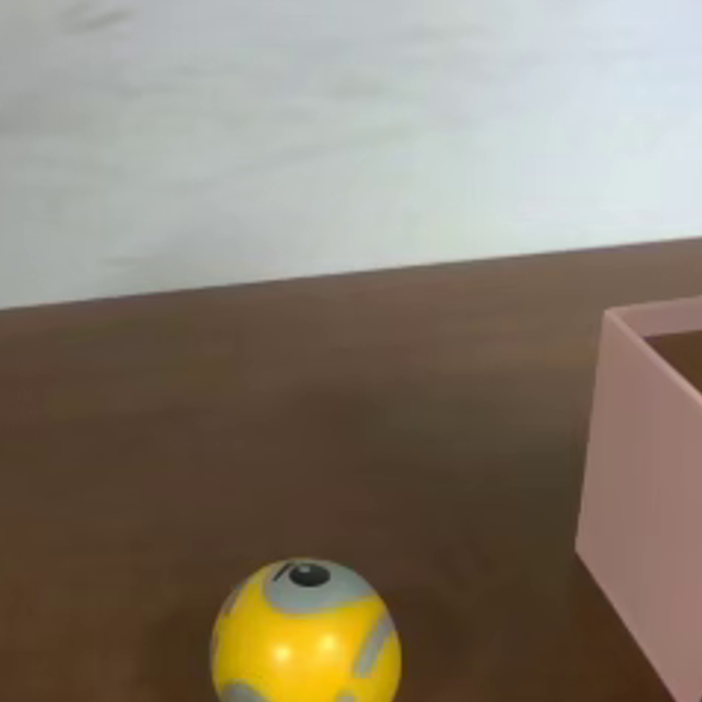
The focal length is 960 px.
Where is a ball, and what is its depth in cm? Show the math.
Location: (305, 641)
Edge pixels: (210, 656), (399, 656)
Size in pixels = 399 - 210 = 189 px
Physical size ~ 5.6 cm
Depth = focal length * physical size / size in pixels = 960 * 5.6 / 189 = 28.4 cm
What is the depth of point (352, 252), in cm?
61.9
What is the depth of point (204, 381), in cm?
51.6
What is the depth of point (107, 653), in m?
0.345
